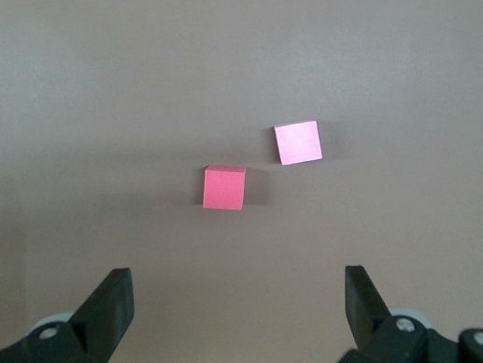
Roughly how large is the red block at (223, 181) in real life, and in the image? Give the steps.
Physical span ~ 6.5 cm
Endpoints: (222, 208), (225, 166)
Apparent span = sqrt((225 - 222)**2 + (208 - 166)**2) = 42 px
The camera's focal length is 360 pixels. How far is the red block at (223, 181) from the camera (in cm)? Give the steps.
Distance from the camera = focal length * physical span / apparent span = 360 * 6.5 / 42 = 55.7 cm
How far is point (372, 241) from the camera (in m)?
0.623
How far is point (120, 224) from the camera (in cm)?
62.5
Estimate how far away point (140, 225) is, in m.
0.625
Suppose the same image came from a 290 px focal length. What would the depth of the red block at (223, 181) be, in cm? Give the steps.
Distance from the camera = focal length * physical span / apparent span = 290 * 6.5 / 42 = 44.9 cm
